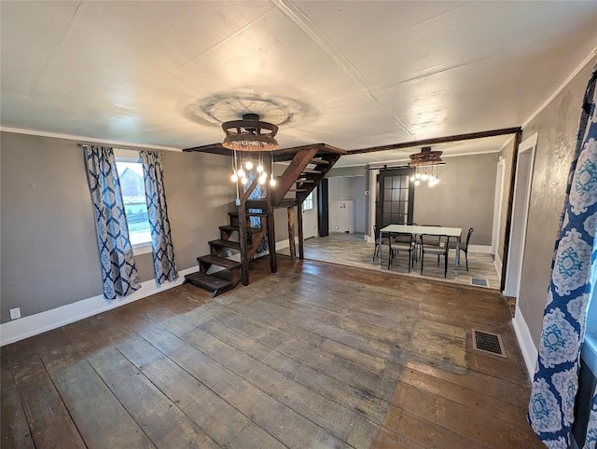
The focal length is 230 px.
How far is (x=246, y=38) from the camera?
1127 mm

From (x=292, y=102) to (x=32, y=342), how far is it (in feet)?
12.6

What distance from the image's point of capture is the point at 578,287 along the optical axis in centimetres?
117

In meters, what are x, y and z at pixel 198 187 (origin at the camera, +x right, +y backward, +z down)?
(-1.90, -4.41, -0.70)

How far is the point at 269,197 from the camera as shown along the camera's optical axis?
4.34 metres

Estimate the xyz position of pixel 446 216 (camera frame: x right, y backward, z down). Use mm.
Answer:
(3770, -5934, -202)

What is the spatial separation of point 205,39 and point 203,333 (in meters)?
2.74

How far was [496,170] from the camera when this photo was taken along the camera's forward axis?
5242mm

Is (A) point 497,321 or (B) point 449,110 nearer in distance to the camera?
(B) point 449,110

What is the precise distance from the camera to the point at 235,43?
116 centimetres

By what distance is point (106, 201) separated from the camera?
3.17 m

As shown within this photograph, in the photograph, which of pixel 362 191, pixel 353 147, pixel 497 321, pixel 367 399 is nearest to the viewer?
pixel 367 399

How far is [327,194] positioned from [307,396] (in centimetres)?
700

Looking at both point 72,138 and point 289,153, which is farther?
point 289,153

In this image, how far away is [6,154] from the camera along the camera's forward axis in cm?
252

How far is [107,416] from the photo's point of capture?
1714mm

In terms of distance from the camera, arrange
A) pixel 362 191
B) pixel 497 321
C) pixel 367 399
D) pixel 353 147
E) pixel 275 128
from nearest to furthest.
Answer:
1. pixel 367 399
2. pixel 275 128
3. pixel 497 321
4. pixel 353 147
5. pixel 362 191

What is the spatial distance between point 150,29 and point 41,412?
108 inches

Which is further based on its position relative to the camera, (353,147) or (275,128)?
(353,147)

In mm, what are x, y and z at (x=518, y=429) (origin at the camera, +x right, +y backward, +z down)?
(1436, -1521, 1345)

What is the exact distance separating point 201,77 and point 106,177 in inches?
102

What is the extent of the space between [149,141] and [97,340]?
2.63 meters

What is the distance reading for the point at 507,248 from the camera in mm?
3305
